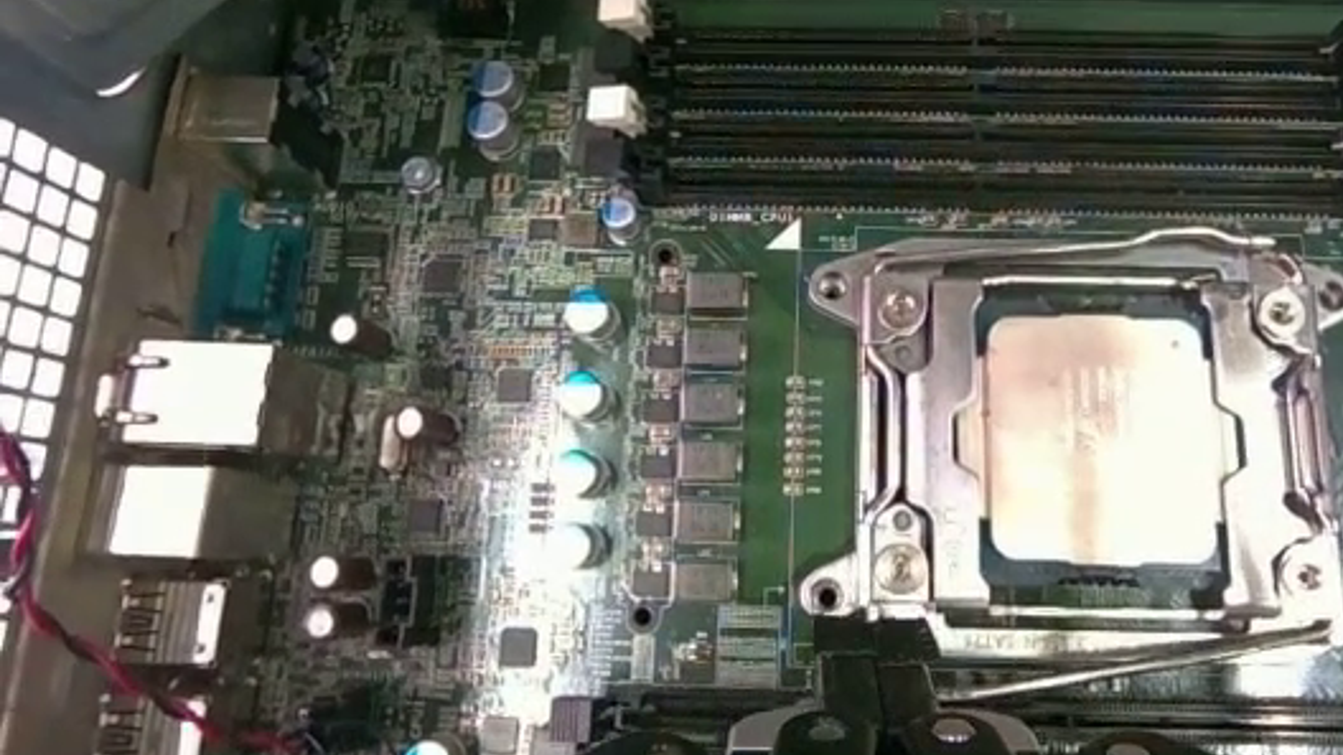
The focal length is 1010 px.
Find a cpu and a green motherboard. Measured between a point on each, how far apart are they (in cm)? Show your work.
Cpu: pixel (1105, 430), depth ≈ 17.8 cm
Green motherboard: pixel (512, 293), depth ≈ 19.5 cm
Offset in the image plane ≈ 11.2 cm
Depth offset = 19.5 − 17.8 = 1.7 cm
Total distance = √(offset in the image plane² + depth offset²) = √(11.2² + 1.7²) = 11.3 cm
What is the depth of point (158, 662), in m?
0.16
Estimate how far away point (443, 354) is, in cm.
19.2
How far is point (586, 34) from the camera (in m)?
0.21
